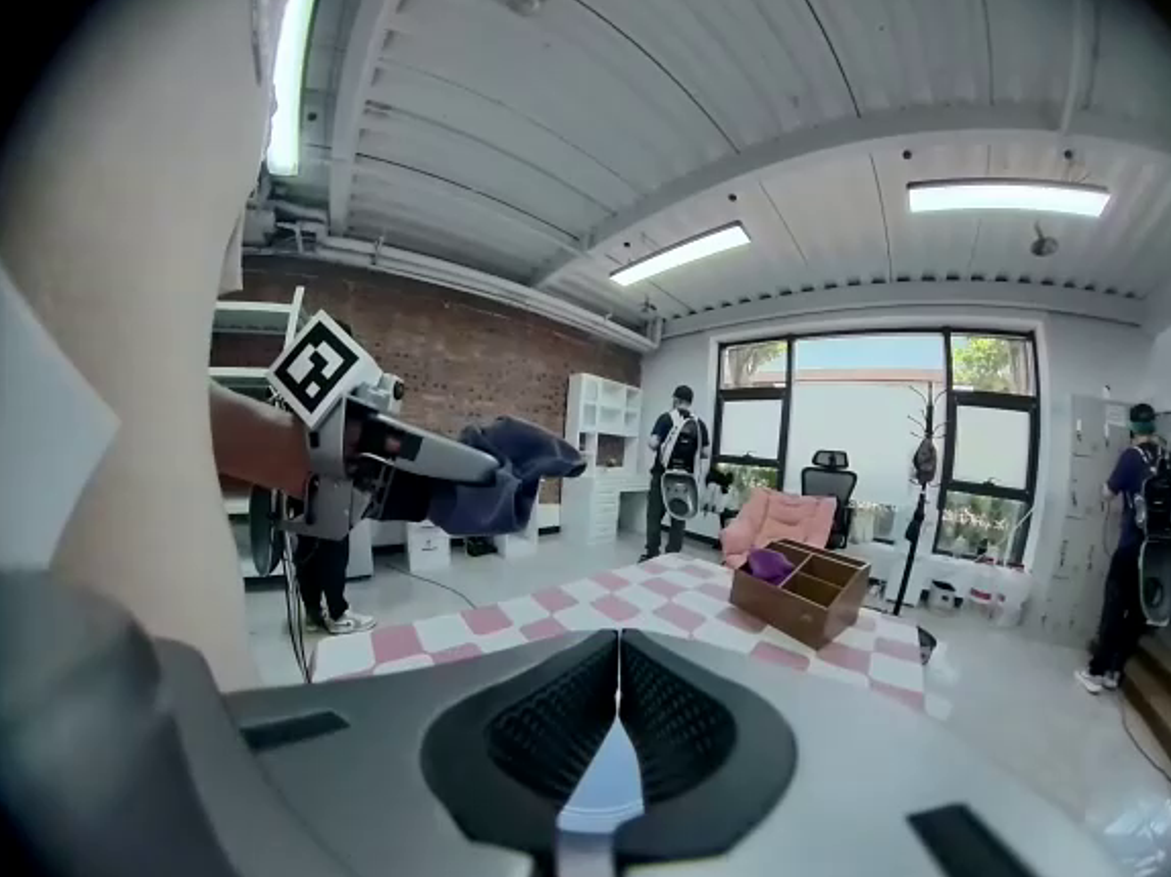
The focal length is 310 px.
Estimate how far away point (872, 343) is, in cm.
257.1
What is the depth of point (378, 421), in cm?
18.2
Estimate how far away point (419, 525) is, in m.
2.066
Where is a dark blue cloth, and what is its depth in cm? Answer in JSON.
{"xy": [498, 506], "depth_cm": 22.1}
